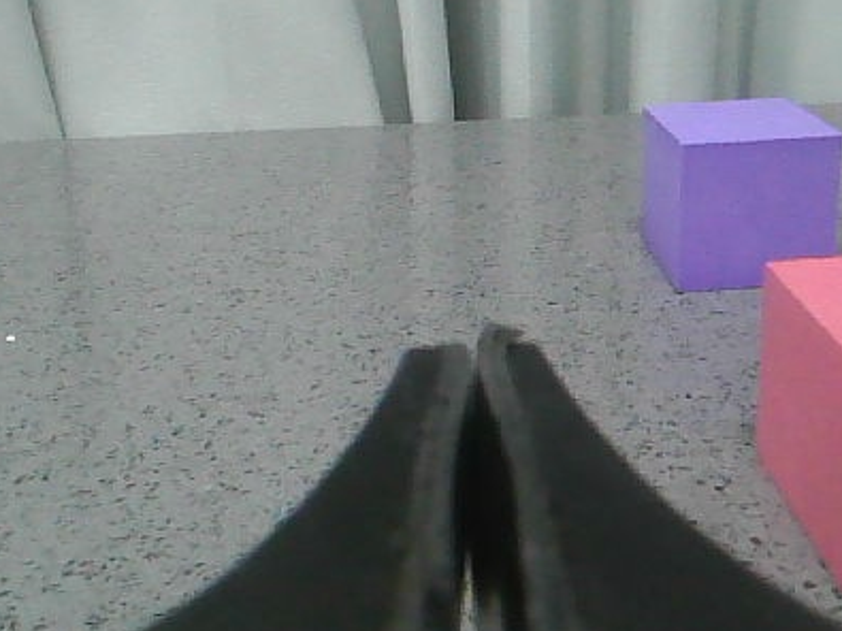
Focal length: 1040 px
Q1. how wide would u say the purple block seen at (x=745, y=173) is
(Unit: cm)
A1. 7.8 cm.

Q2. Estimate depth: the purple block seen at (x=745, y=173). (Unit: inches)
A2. 15.3 in.

